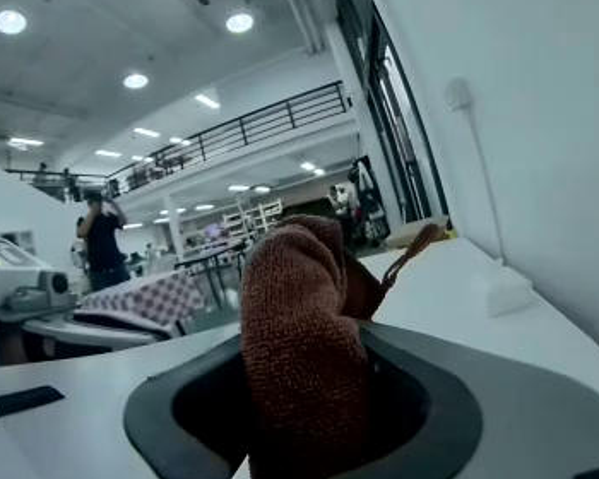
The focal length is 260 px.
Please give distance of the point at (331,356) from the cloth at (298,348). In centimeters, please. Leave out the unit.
0.9
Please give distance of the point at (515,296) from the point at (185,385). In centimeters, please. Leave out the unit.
51.7
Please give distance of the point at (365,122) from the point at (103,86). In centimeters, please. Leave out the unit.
586.9
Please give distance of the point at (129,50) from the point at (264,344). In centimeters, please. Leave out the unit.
634.9
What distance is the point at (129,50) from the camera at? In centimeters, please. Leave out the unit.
382.6
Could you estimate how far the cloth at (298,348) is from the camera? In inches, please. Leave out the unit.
2.7
